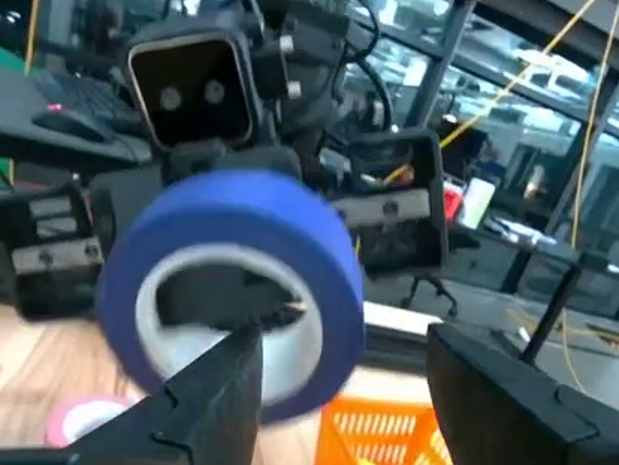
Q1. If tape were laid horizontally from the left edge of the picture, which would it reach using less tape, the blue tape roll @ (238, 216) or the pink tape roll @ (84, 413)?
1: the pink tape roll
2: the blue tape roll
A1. 1: the pink tape roll

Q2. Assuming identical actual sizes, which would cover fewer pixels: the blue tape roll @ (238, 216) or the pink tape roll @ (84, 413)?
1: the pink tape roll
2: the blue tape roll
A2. 1: the pink tape roll

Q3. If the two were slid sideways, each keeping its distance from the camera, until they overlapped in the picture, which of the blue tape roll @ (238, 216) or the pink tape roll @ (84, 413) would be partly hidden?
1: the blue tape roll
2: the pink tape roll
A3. 2: the pink tape roll

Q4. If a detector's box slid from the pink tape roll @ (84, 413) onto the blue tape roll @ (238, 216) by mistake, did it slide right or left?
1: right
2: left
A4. 1: right

